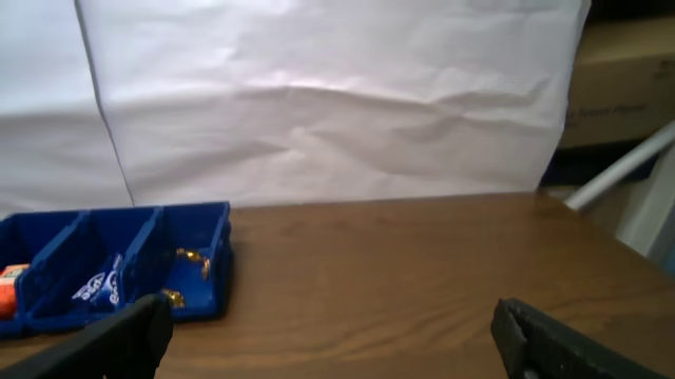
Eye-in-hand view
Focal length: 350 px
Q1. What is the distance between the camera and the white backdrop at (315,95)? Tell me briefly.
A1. The white backdrop at (315,95) has a depth from the camera of 56.4 centimetres.

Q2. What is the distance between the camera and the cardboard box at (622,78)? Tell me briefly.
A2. The cardboard box at (622,78) has a depth from the camera of 65.9 centimetres.

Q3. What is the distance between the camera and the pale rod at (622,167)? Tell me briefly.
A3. The pale rod at (622,167) has a depth from the camera of 69.6 centimetres.

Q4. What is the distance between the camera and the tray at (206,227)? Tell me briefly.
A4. The tray at (206,227) has a depth from the camera of 51.2 centimetres.

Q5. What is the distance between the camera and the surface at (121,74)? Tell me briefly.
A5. The surface at (121,74) has a depth from the camera of 52.7 centimetres.

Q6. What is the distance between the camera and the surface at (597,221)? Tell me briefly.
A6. The surface at (597,221) has a depth from the camera of 76.2 centimetres.

